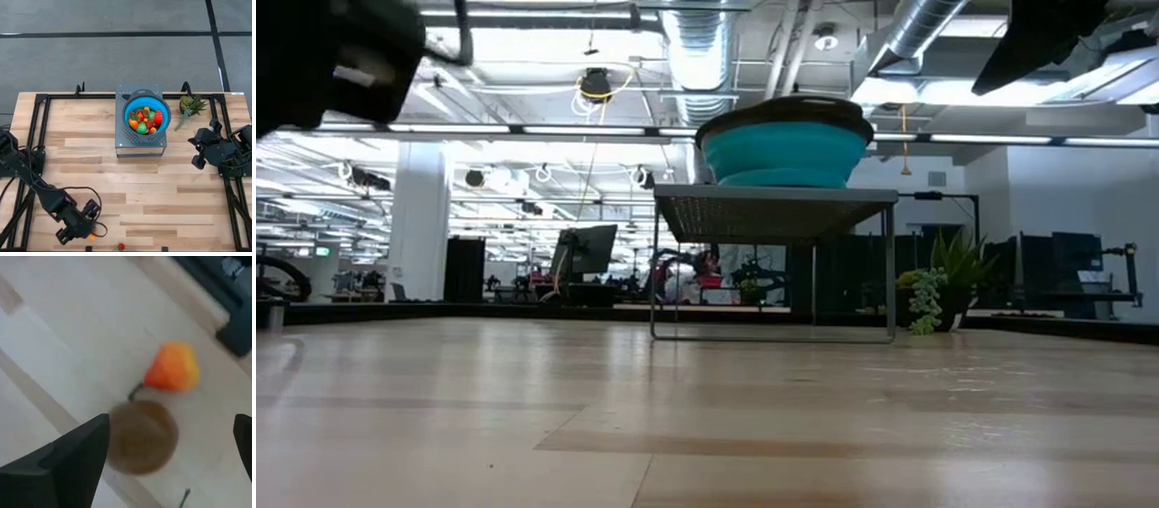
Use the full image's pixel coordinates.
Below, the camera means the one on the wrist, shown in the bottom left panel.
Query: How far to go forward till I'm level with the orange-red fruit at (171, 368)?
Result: About 27 millimeters, forward only.
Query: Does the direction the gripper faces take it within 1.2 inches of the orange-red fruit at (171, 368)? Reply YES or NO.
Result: YES
